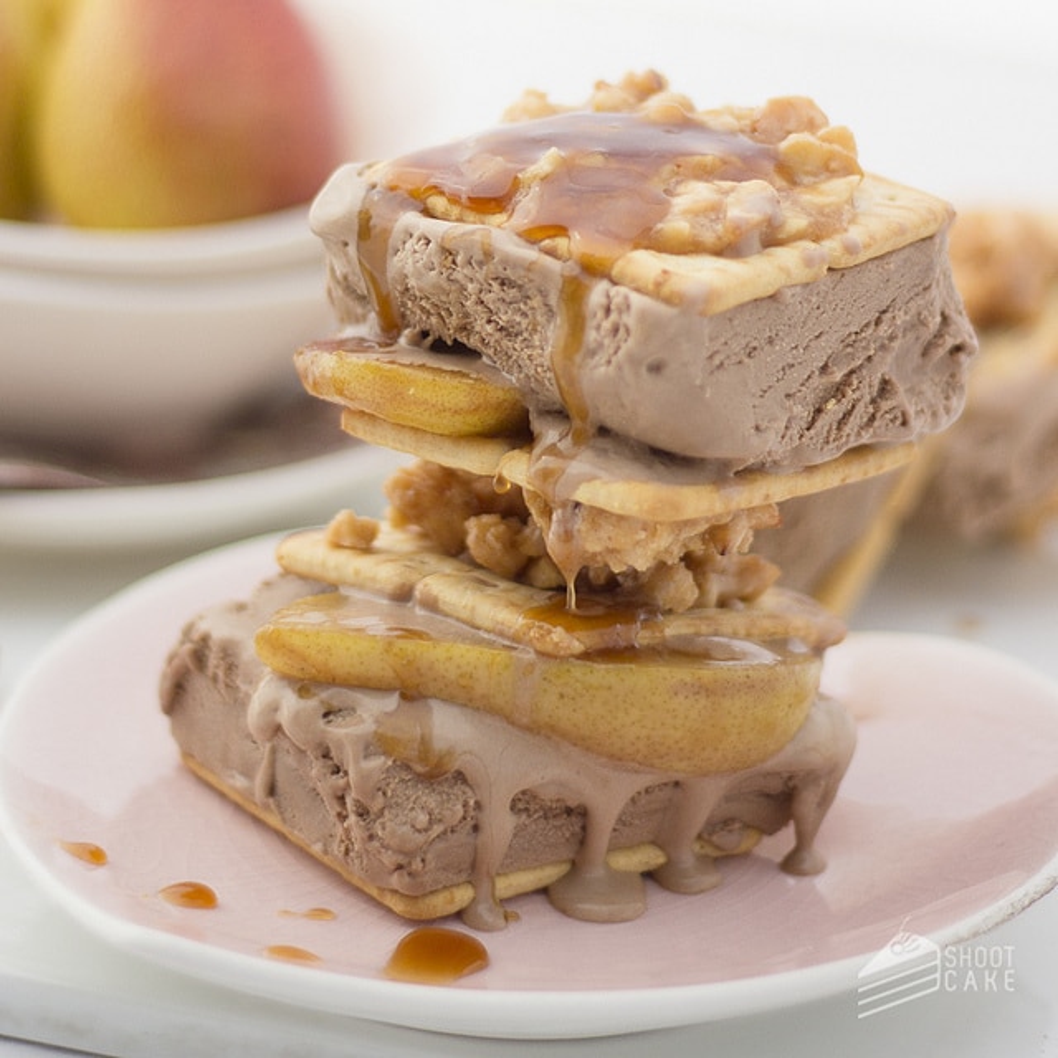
Input: I need the length of the stacked ice cream sandwich near (581, 505). In inches, please.
Output: Roughly 4.5 inches.
Input: Quick one: is the stacked ice cream sandwich near (581, 505) under 1 inch wide? True or false?
Output: False.
Input: how long is the chocolate ice cream layer near (470, 786)
In inches, please.
Output: Roughly 3.4 inches.
Input: Camera-to-chocolate ice cream layer near (470, 786) range? In inches, please.
Output: Roughly 13.1 inches.
